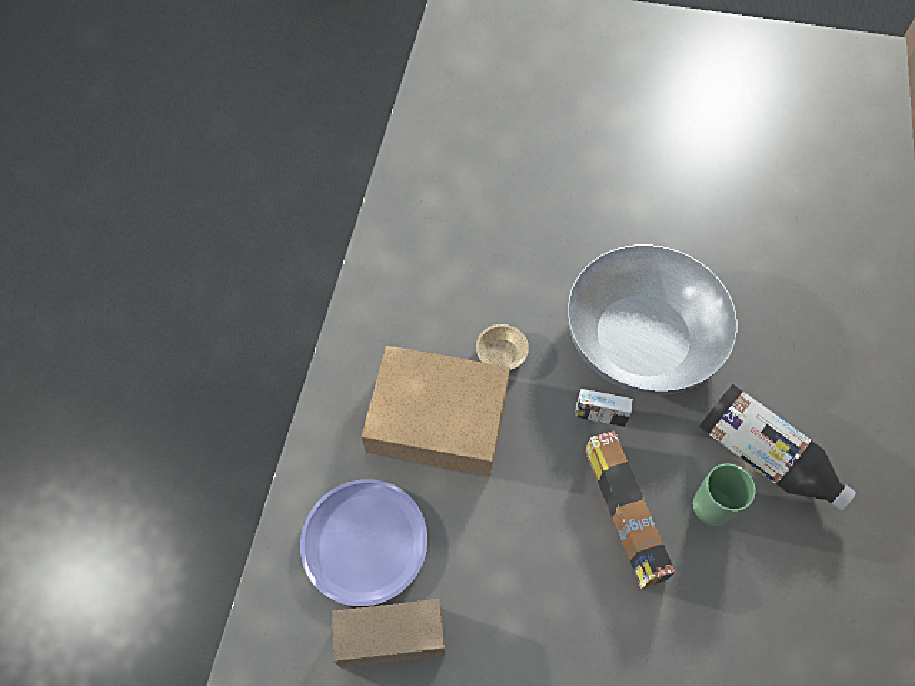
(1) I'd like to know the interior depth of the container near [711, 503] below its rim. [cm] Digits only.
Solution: 7.2
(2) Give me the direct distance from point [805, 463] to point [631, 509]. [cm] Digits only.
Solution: 20.8
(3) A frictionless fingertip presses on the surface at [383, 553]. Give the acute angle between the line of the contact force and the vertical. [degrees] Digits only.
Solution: 0
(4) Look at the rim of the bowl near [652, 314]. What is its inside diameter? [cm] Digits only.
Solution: 21.0
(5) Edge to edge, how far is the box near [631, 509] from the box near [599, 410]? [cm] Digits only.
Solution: 2.7
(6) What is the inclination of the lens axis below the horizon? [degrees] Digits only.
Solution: 62
